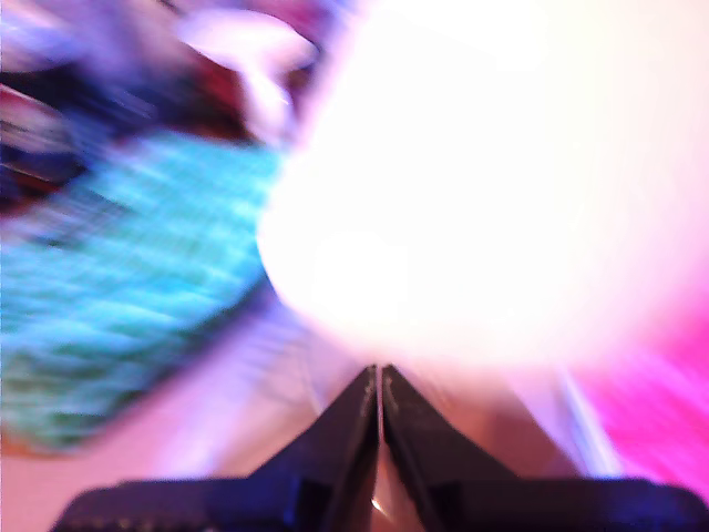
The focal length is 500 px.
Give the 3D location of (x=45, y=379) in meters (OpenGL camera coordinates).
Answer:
(-0.129, -0.044, -0.206)

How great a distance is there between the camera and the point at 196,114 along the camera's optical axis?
43.0cm

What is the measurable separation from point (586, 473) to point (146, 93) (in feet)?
1.298

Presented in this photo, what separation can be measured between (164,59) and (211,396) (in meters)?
0.288

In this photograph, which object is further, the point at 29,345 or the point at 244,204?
the point at 244,204

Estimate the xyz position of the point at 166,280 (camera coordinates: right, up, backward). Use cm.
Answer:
(-9.6, -0.4, -24.7)

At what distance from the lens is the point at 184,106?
1.379 feet

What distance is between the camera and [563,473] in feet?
0.735

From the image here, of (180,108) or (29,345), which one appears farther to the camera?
(180,108)

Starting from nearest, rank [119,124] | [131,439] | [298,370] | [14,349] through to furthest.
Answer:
[14,349] < [131,439] < [298,370] < [119,124]

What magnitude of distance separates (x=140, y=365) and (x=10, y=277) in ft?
0.343

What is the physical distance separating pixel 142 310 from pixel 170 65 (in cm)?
25.9

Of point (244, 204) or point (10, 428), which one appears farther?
point (244, 204)

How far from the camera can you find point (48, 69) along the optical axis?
29.7cm

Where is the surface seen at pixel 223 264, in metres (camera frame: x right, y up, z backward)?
(-0.070, 0.004, -0.253)

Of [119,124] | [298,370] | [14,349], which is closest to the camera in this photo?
[14,349]

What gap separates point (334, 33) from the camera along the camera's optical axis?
0.485m

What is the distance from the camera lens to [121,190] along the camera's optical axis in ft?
1.089

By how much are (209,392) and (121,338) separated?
0.168ft

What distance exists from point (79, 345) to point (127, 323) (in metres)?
0.020

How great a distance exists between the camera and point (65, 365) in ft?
0.682

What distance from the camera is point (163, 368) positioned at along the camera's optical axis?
0.822ft

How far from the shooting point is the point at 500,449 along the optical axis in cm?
23.0
